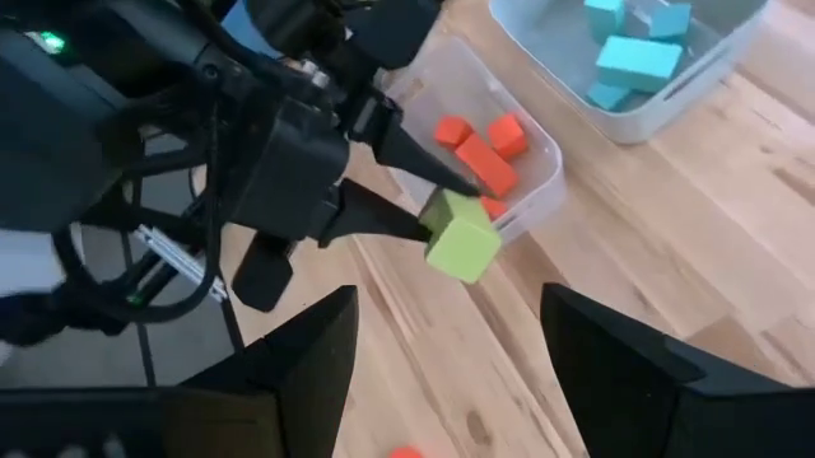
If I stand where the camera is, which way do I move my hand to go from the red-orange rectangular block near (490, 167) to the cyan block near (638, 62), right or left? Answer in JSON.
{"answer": "right"}
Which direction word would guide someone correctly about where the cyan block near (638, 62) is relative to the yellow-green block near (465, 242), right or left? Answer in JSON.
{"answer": "right"}
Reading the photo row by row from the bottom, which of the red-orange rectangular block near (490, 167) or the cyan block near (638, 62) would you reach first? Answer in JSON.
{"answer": "the red-orange rectangular block"}
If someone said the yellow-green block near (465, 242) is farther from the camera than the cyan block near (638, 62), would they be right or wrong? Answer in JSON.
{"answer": "wrong"}
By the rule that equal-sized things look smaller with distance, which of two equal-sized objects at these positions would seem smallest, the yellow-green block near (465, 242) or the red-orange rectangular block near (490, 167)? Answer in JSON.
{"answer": "the red-orange rectangular block"}
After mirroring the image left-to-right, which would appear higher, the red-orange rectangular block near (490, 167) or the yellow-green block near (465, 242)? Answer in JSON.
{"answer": "the red-orange rectangular block"}
